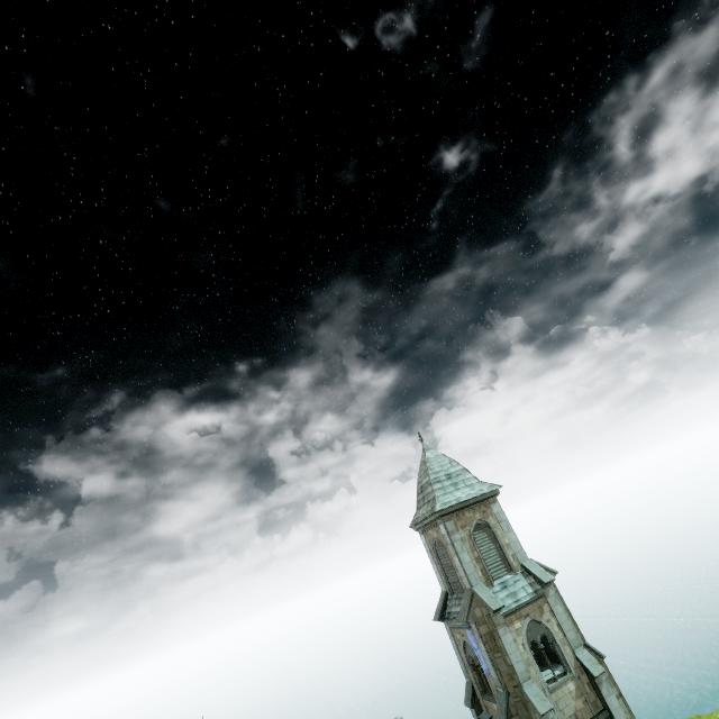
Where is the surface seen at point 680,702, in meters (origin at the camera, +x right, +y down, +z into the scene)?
(70.37, 75.30, 78.88)

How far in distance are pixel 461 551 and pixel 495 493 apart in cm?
510

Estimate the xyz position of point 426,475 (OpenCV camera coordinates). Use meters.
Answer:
(5.29, 9.20, 28.44)

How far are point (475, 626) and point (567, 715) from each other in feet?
19.2

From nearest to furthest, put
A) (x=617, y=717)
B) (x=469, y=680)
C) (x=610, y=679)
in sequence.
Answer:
1. (x=617, y=717)
2. (x=610, y=679)
3. (x=469, y=680)

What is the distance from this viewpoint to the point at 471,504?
85.4 ft

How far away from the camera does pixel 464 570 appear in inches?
931

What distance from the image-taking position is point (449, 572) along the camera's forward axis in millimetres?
25656

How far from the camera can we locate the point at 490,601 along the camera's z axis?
21.9 m

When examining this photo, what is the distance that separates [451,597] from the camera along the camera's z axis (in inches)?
1017

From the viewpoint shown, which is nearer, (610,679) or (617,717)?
(617,717)

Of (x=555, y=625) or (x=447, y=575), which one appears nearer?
(x=555, y=625)

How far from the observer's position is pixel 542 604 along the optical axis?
22.7 meters

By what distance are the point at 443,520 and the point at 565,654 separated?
9.70 m

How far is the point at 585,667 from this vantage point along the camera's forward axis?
2080cm

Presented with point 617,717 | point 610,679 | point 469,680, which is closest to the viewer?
point 617,717

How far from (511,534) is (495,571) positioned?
2884 mm

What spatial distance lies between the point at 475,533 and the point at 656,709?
102 m

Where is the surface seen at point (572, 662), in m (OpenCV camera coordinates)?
(12.56, 17.86, 21.20)

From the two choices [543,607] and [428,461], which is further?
[428,461]

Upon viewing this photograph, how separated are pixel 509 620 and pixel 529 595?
2053 mm

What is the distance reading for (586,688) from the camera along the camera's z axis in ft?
67.7

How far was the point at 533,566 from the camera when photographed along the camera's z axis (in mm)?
24125
